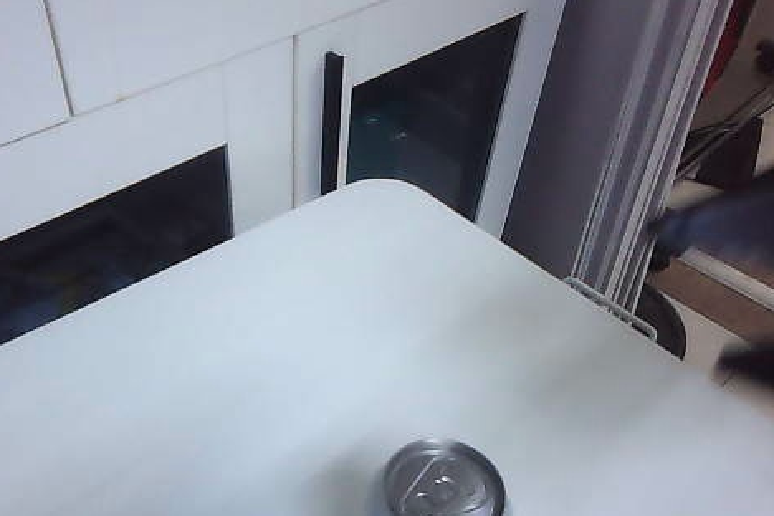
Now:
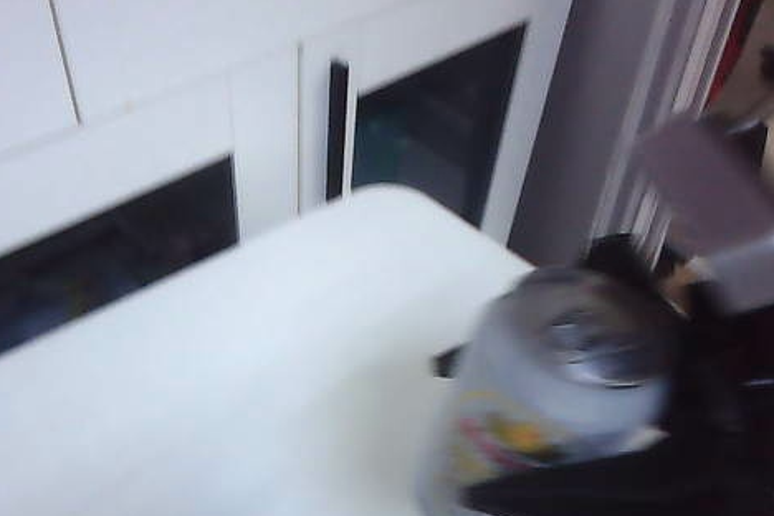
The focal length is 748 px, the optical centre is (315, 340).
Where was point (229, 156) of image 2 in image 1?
[223, 146]
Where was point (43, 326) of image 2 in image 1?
[35, 317]
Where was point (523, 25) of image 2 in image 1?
[520, 16]
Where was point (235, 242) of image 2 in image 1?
[226, 236]
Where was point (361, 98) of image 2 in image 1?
[356, 87]
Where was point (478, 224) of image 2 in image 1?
[473, 216]
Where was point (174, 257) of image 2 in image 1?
[167, 248]
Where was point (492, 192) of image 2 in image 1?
[487, 182]
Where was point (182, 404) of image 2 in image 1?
[174, 397]
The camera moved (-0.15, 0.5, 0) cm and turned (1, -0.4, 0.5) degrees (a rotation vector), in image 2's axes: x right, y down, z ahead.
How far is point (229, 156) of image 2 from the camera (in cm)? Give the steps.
Same point in image 1: (223, 146)
Lens distortion: small
Corrected for the turn = (223, 146) rotated by (-1, 0.4, -0.5) degrees = (227, 161)
Shift in y = 161 − 156 = 5 px, too small to triangulate
Depth ≈ 63.9 cm
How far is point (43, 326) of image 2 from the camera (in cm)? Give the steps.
Same point in image 1: (35, 317)
Lens distortion: small
Corrected for the turn = (35, 317) rotated by (-1, 0.4, -0.5) degrees = (41, 333)
Shift in y = 333 − 326 = 7 px, too small to triangulate
Depth ≈ 61.1 cm
